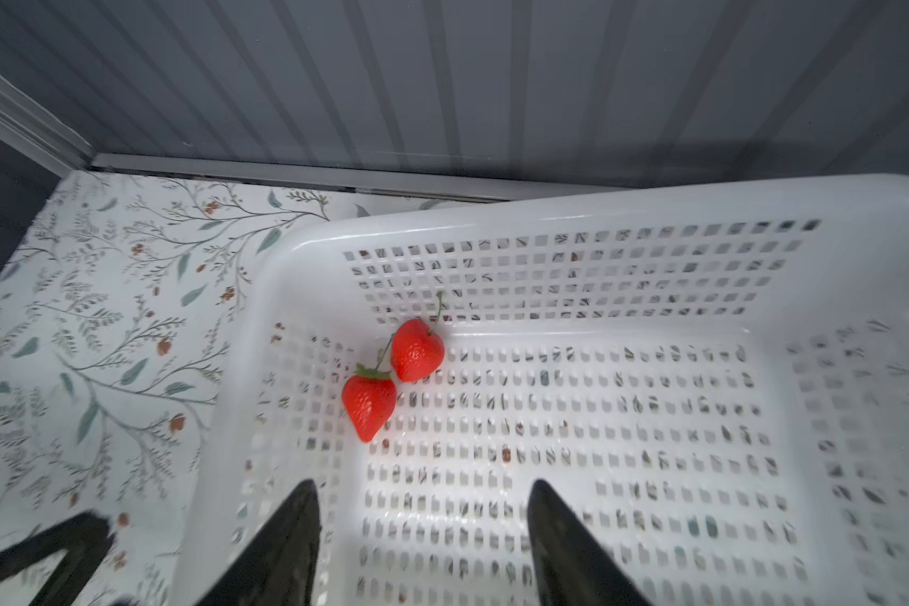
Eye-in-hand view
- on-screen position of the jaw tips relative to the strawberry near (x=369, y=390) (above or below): below
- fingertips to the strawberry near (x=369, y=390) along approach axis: 12.5 cm
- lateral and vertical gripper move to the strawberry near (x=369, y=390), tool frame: 4.0 cm left, 7.1 cm down
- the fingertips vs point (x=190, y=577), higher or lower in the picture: higher
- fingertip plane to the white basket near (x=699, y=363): 13.1 cm
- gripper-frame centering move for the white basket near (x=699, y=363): 17.8 cm right, 5.4 cm down
